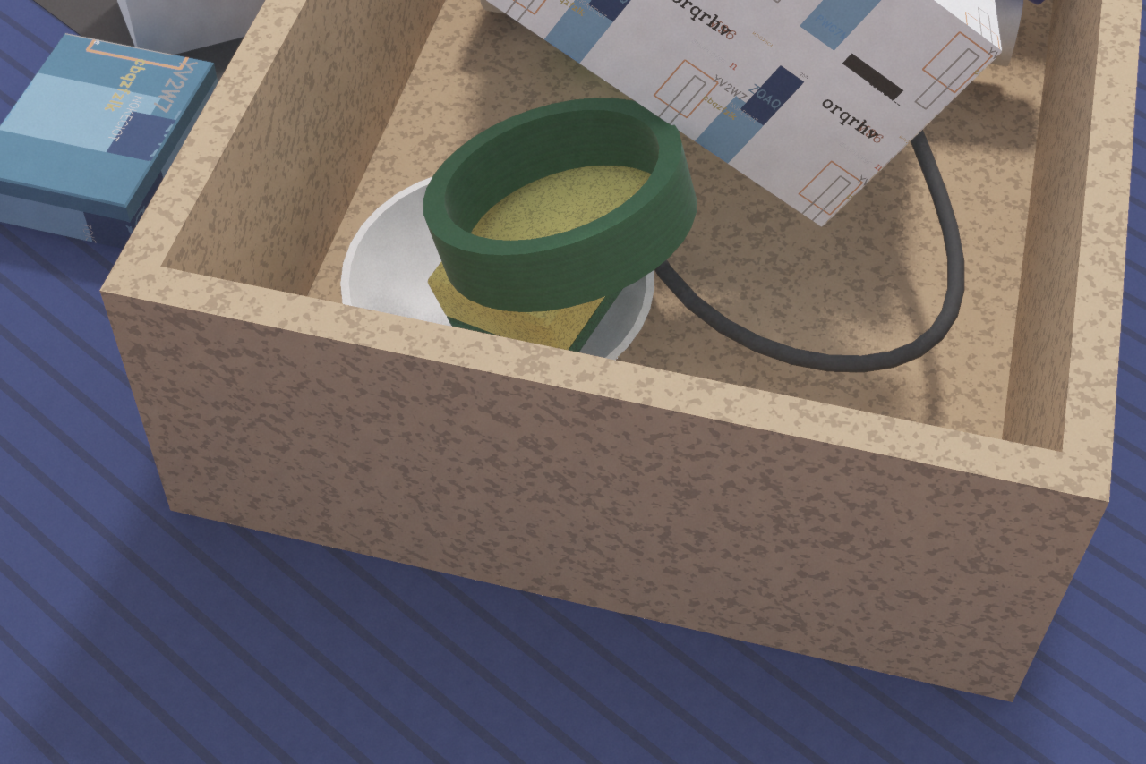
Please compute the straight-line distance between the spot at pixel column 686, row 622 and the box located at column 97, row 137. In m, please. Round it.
0.31 m.
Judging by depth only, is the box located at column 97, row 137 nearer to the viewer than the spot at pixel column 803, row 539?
Nope.
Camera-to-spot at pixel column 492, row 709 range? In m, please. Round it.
0.55 m.
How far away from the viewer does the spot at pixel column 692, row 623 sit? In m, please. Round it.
0.56 m.
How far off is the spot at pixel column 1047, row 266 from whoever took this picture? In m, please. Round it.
0.59 m.
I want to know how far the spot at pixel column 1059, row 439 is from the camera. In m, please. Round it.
0.48 m.
